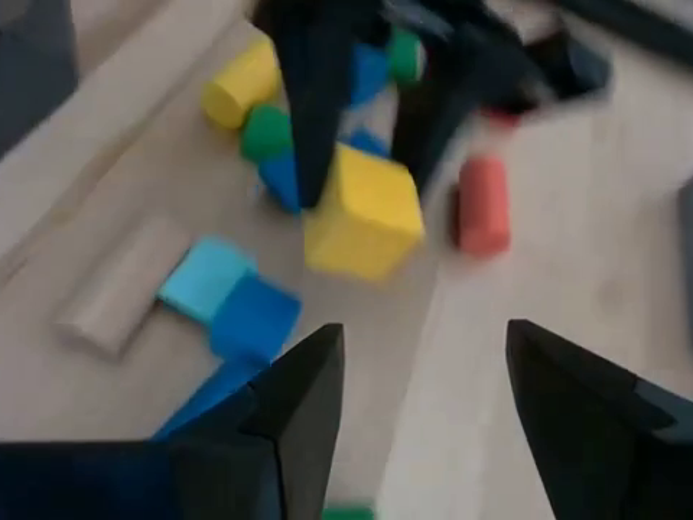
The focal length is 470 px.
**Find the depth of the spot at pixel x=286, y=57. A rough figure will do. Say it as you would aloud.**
seven inches

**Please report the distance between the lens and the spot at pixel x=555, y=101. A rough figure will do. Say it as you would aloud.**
eight inches

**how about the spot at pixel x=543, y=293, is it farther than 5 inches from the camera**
yes

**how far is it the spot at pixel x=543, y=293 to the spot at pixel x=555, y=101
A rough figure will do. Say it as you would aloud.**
five inches

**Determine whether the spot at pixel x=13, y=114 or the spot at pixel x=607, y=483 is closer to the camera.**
the spot at pixel x=607, y=483

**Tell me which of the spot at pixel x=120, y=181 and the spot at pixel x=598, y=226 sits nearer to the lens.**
the spot at pixel x=120, y=181

